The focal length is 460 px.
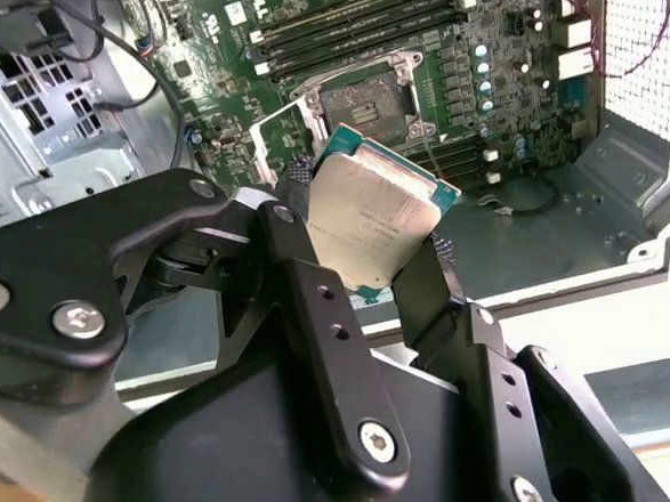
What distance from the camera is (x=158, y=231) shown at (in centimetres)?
8.7

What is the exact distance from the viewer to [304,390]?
0.232 feet

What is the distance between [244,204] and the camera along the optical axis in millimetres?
117

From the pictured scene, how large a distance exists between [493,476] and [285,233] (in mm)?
63

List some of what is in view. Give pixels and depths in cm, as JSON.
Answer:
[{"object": "cpu", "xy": [378, 200], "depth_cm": 14.1}]

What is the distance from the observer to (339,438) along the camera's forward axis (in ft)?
0.197

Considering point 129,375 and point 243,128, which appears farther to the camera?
point 243,128

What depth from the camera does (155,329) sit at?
0.357 metres

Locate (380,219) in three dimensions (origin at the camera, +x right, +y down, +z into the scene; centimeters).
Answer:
(1.4, -1.0, 14.5)

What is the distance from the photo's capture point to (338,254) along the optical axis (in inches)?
5.99

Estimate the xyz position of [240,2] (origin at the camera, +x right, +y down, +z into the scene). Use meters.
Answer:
(-0.066, -0.173, 0.313)

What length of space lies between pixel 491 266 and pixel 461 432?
233 millimetres

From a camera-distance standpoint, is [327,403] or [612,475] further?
[612,475]

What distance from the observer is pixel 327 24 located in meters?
0.319

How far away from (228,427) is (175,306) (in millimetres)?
343

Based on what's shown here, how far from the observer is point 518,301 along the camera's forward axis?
0.879 feet

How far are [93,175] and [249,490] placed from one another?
29.1cm
